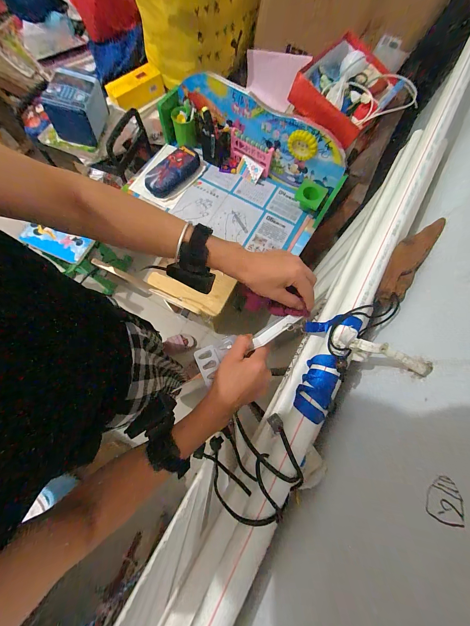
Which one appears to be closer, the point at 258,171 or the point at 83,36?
the point at 258,171

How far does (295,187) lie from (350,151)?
0.194 metres

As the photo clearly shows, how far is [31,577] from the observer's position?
0.946 metres

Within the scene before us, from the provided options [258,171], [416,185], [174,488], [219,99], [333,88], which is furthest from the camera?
[174,488]

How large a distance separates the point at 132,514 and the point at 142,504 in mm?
53

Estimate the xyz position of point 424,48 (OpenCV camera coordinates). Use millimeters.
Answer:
(591, -823, 731)

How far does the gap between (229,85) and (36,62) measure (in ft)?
3.152

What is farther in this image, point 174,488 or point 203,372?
point 174,488

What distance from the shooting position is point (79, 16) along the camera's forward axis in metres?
0.960

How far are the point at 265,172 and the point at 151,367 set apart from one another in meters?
0.801

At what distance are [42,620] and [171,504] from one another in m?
0.523

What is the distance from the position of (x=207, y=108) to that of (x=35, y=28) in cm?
93.7

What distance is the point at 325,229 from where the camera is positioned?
0.843 m

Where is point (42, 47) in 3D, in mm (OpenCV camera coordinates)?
(-824, -1135, 1005)

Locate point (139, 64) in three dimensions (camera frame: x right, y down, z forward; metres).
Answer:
(-0.389, -1.007, 0.953)

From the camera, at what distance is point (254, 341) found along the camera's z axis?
352 millimetres

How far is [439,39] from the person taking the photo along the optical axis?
70.3 centimetres

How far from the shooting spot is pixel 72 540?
41.14 inches

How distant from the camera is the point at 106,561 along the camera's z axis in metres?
0.983

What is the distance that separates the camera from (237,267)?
0.321 meters

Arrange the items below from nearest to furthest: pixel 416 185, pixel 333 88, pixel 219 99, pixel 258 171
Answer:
pixel 416 185 < pixel 333 88 < pixel 219 99 < pixel 258 171

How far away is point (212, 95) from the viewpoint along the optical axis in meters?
0.760
